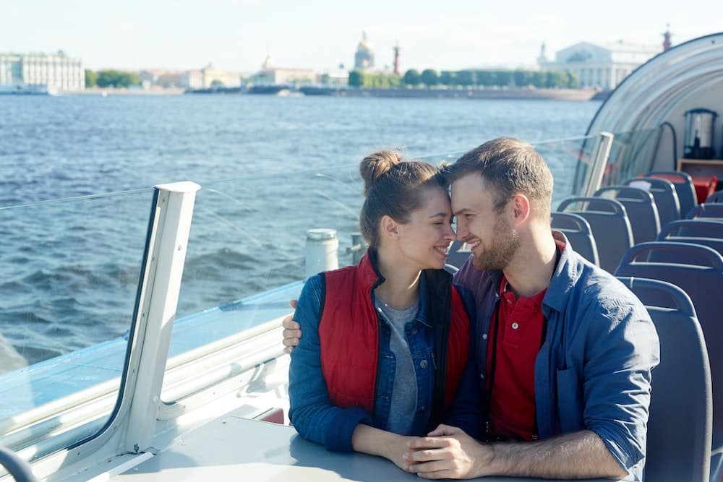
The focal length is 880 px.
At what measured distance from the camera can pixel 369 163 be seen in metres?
2.20

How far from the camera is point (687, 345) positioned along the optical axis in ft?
7.49

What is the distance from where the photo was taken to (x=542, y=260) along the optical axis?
2.17 meters

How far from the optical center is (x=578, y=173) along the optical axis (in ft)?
25.5

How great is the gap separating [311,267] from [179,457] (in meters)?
1.99

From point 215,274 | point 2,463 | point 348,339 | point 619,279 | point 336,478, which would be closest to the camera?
point 2,463

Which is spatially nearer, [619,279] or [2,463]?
[2,463]

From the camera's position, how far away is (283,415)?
9.17 feet

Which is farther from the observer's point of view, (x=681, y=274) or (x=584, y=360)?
(x=681, y=274)

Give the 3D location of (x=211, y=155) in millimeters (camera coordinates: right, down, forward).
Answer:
(-8233, -4682, 48469)

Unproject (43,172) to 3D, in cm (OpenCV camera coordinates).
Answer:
(-1480, -319, 4103)

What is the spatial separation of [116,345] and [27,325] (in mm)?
259

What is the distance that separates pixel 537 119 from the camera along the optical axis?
259ft

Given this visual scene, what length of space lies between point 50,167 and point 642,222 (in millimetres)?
41630

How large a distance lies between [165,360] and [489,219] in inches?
39.9

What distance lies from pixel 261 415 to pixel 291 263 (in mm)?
1275

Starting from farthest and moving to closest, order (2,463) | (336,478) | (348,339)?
(348,339), (336,478), (2,463)

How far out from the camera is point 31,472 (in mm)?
1410

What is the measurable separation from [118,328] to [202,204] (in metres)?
0.64

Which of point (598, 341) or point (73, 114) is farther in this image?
point (73, 114)

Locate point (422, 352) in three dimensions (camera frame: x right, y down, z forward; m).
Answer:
(0.15, 0.27, 2.17)

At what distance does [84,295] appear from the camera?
2.79 meters

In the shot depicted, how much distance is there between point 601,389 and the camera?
6.45ft
